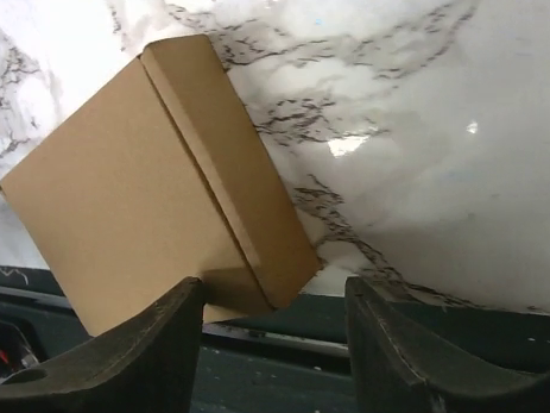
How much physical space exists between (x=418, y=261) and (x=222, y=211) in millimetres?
59

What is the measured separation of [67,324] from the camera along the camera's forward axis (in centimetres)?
33.1

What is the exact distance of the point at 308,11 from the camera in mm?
121

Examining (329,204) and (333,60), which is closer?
(333,60)

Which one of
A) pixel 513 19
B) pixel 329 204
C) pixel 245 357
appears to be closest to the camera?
pixel 513 19

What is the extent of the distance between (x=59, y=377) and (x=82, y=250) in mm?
123

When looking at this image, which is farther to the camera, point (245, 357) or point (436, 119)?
point (245, 357)

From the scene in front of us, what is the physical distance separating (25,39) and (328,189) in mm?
150

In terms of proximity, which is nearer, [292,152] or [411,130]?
[411,130]

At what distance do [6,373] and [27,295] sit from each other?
0.13m

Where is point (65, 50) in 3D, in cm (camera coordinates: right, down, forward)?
(-8.3, -6.1, 18.8)

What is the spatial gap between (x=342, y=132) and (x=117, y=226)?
0.09 meters

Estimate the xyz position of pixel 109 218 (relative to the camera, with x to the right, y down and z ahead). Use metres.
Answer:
(-0.058, 0.004, 0.167)

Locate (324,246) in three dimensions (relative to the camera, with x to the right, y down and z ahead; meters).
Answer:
(0.016, 0.013, 0.153)

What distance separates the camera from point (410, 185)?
12.5 cm

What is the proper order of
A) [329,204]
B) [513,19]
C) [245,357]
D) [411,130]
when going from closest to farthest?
[513,19]
[411,130]
[329,204]
[245,357]

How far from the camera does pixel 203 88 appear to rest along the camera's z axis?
0.14 m

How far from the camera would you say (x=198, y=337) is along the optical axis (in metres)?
0.14

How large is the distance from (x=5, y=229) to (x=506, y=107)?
31.5 centimetres

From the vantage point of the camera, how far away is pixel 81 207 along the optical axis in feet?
0.57

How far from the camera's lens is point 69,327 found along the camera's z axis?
1.088 ft

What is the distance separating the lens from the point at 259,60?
136 millimetres

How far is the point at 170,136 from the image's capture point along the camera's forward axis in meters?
0.13
